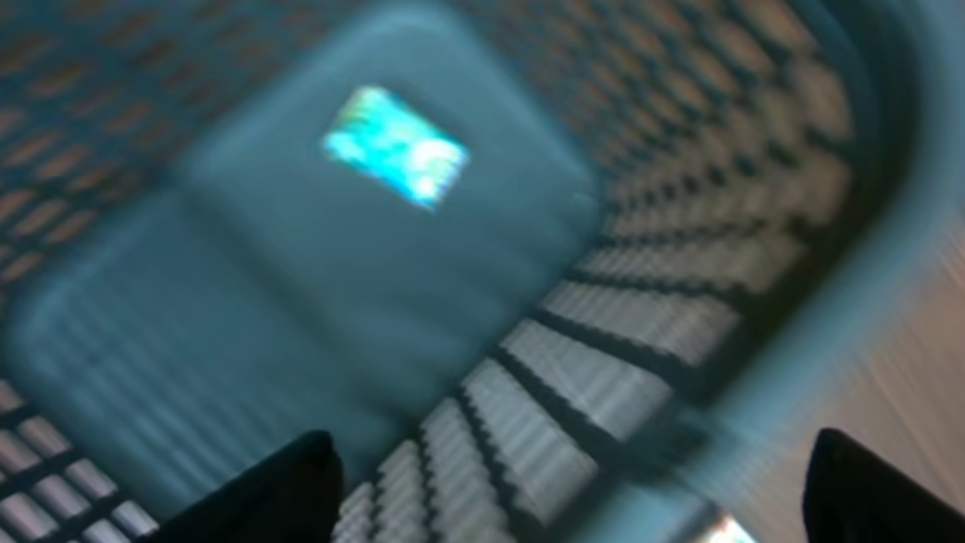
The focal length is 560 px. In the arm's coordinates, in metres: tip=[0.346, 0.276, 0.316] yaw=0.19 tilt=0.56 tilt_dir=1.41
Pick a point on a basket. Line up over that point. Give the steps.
Basket: pixel (717, 112)
Where the gripper would land: (452, 345)
Error right in the picture ≈ 0.110 m
Error up in the picture ≈ 0.118 m
Picture right, in the arm's axes = (cos(yaw), sin(yaw)) = (cos(0.19), sin(0.19)) = (0.982, 0.189)
Picture up, in the arm's axes = (-sin(yaw), cos(yaw)) = (-0.189, 0.982)
Move = error right * picture right + error up * picture up = 0.110 * (0.982, 0.189) + 0.118 * (-0.189, 0.982) = (0.086, 0.137) m
Goal = tip + move = (0.346, 0.276) + (0.086, 0.137) = (0.432, 0.413) m
Length of the move = sqrt(0.086^2 + 0.137^2) = 0.162 m
Lined up before moving (within 0.02 m)? 0.162 >= 0.02, so no
